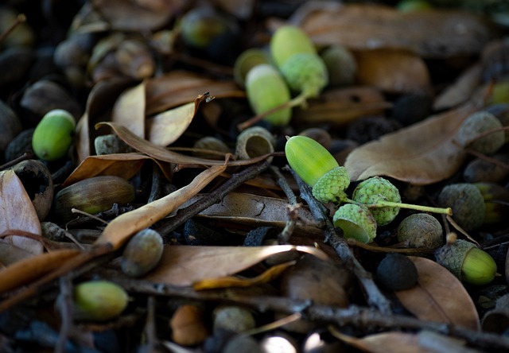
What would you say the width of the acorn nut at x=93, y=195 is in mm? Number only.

10

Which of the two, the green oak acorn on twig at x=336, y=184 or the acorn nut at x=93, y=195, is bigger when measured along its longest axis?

green oak acorn on twig

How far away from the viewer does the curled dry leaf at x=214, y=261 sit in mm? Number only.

222

